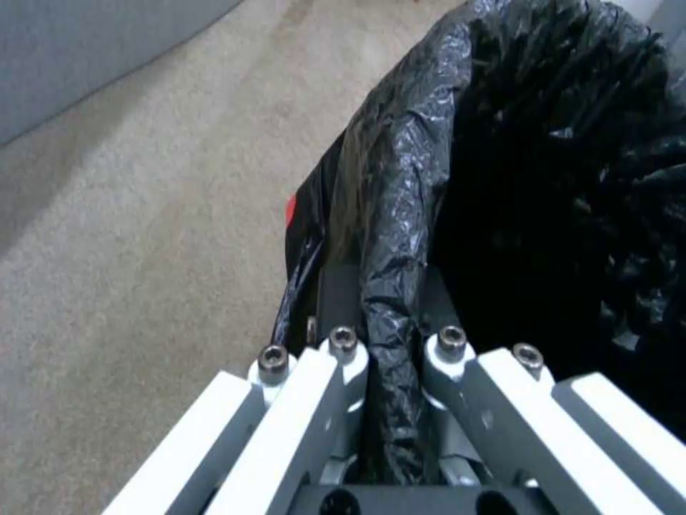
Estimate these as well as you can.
Prompt: Please report the distance between the lens and the surface at (196, 67). [millimeters] Leave out the unit.
Response: 613

Prompt: Find the distance between the surface at (176, 252) and the surface at (271, 384). [millimeters] Leave out the unit.
Response: 401

Prompt: From this vantage point, how far off is the surface at (414, 414) in millimeters? Leave out the unit.
Response: 89

